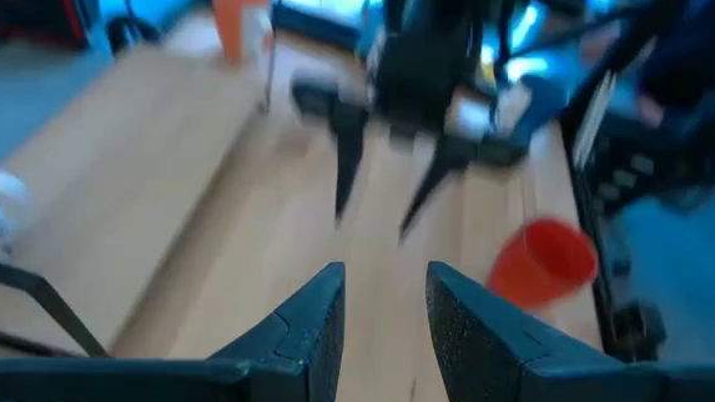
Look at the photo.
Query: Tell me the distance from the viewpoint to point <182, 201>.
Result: roughly 423 millimetres
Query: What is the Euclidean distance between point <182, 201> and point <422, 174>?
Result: roughly 338 millimetres
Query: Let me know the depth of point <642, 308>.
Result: roughly 475 millimetres
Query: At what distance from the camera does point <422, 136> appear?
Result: roughly 318 millimetres
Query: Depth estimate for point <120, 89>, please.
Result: roughly 497 millimetres
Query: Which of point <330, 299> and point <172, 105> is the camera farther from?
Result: point <172, 105>
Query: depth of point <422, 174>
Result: roughly 606 millimetres
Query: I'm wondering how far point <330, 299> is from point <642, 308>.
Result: roughly 530 millimetres
